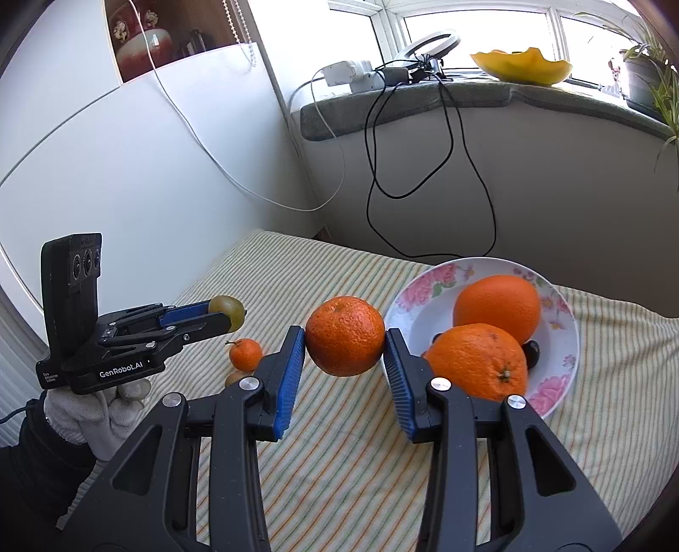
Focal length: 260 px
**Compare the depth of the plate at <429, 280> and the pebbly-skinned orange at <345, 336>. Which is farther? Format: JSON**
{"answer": "plate"}

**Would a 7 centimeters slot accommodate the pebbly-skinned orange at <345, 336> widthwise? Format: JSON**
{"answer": true}

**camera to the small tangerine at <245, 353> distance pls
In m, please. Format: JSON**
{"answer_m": 0.25}

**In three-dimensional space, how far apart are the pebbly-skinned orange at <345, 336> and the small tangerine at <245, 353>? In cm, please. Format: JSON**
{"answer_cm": 19}

